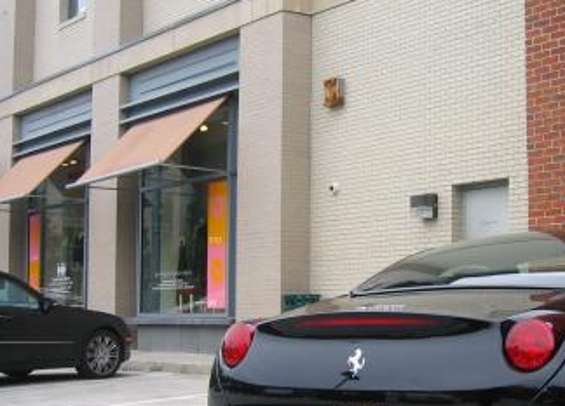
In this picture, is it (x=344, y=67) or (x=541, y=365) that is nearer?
(x=541, y=365)

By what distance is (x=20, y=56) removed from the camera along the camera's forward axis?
23.9 meters

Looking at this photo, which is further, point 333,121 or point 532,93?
point 333,121

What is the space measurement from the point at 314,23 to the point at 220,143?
2739 millimetres

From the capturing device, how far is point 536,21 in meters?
9.85

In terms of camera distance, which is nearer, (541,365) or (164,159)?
(541,365)

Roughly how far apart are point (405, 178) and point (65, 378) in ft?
16.9

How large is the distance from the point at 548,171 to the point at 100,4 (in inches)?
501

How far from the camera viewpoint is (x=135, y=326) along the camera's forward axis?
18.4m

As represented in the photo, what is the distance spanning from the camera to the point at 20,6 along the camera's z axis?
23972mm

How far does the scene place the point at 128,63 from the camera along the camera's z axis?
62.6 ft

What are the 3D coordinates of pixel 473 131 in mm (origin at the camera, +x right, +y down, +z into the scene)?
(2297, -865, 12062)

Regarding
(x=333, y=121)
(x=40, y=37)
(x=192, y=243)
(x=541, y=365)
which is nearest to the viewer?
(x=541, y=365)

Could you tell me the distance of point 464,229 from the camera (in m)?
12.4

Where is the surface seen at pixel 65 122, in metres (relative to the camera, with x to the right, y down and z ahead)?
(-4.56, -1.69, 22.09)

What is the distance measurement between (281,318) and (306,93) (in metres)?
11.1

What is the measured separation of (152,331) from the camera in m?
17.8

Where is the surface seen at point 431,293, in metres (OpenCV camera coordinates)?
(0.61, 0.37, 4.08)

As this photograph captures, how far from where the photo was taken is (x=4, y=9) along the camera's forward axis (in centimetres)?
2466

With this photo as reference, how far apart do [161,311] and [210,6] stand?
210 inches

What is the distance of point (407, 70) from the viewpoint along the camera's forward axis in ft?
43.1

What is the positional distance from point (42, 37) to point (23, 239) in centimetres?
465

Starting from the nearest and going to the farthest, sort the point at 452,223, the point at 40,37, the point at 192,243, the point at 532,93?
the point at 532,93
the point at 452,223
the point at 192,243
the point at 40,37
